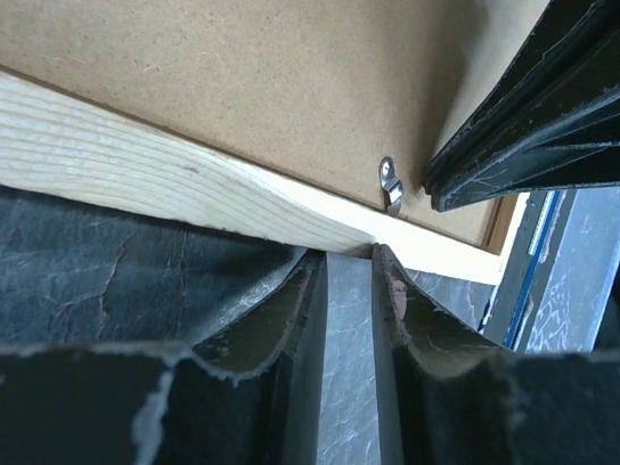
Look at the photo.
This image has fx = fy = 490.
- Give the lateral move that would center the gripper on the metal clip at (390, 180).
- Right 1.5 centimetres.
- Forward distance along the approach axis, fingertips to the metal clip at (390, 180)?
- Around 2.9 centimetres.
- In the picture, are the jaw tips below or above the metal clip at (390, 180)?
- Below.
